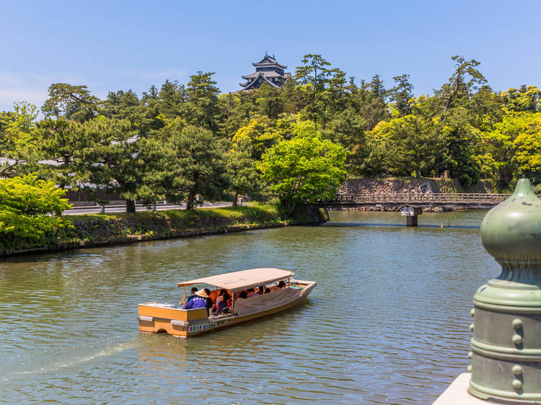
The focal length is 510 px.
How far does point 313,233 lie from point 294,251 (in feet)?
51.1

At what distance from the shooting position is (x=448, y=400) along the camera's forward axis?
509 cm

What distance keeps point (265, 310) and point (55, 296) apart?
10.9 m

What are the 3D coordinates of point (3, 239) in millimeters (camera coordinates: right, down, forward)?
(-19129, 2659, 36344)

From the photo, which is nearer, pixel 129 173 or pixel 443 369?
pixel 443 369

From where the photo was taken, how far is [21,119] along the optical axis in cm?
7450

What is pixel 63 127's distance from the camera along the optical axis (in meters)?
44.3

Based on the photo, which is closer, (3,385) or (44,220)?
(3,385)

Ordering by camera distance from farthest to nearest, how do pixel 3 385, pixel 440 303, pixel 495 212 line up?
1. pixel 440 303
2. pixel 3 385
3. pixel 495 212

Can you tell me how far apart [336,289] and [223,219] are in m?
32.4

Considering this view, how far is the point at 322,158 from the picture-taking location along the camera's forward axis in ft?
222

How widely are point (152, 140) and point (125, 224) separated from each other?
868 centimetres

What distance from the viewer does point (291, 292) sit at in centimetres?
2292

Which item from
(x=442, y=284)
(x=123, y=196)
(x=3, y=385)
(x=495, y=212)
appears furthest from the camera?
(x=123, y=196)

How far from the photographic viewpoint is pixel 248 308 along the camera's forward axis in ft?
67.3

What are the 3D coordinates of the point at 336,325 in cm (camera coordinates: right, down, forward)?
(259, 482, 1989)

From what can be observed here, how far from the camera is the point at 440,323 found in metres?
19.8

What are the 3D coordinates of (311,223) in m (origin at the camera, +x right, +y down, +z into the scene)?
(5.61, 2.88, 68.69)

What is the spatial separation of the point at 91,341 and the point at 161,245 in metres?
26.9

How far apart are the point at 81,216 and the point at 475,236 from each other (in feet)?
124

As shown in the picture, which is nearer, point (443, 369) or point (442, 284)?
point (443, 369)

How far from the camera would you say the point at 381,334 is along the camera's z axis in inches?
731

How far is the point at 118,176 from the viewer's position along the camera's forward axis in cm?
4553
